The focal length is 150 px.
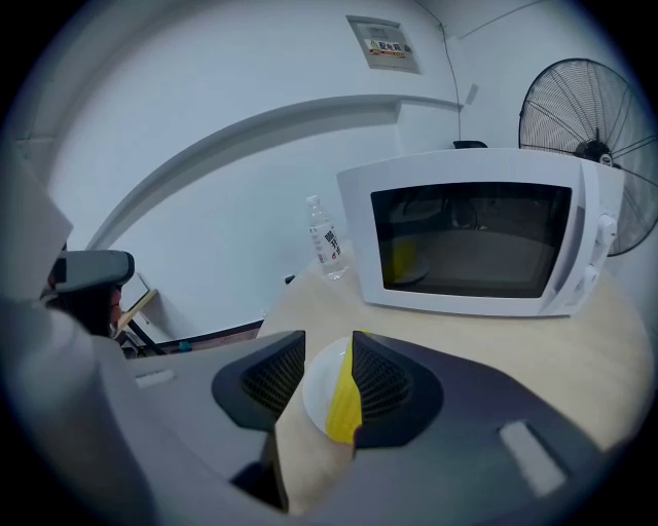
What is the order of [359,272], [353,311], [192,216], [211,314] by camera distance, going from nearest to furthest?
[359,272] → [353,311] → [192,216] → [211,314]

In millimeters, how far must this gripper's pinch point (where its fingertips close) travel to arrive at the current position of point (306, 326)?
222

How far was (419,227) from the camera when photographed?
0.608 ft

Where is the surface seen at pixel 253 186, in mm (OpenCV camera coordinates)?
(-490, -462, 895)

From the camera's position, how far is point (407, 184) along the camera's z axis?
0.163 meters

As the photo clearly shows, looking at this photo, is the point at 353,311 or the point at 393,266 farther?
the point at 353,311

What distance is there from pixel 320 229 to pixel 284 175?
0.765m

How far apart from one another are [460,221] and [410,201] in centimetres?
6.7

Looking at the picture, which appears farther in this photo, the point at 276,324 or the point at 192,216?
the point at 192,216

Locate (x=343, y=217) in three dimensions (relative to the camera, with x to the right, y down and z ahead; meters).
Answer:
(0.105, -0.291, 1.090)

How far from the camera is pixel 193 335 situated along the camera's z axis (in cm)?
123.1

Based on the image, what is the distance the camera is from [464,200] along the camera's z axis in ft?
0.459

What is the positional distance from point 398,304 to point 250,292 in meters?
1.206

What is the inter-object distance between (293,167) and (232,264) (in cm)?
81.5

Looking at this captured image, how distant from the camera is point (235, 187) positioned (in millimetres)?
872

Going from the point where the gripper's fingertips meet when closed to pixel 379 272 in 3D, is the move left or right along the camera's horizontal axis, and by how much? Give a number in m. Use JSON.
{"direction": "right", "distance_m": 0.092}

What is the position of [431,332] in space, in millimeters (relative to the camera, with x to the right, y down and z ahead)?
(168, 123, 214)

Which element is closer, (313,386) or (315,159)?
(313,386)

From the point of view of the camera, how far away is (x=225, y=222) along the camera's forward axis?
939 mm

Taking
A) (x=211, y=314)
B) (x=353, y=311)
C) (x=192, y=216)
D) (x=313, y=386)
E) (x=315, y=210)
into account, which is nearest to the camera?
(x=313, y=386)

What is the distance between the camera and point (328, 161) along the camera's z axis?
0.927m

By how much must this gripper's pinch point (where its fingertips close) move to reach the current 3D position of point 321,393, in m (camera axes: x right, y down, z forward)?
(-0.004, 0.136, 0.068)

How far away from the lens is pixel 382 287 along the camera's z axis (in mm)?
263

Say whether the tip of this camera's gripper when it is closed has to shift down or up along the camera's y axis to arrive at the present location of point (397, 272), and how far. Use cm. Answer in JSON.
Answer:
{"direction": "up", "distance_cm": 2.9}

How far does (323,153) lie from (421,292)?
39.96 inches

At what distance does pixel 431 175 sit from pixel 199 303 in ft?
5.488

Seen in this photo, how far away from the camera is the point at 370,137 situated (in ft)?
2.967
